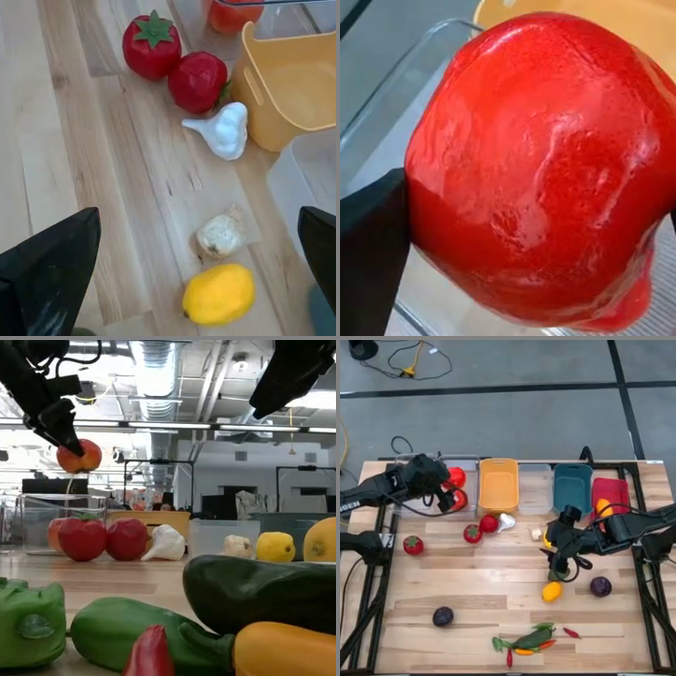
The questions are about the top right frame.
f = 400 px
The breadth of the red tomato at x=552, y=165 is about 6.2 cm.
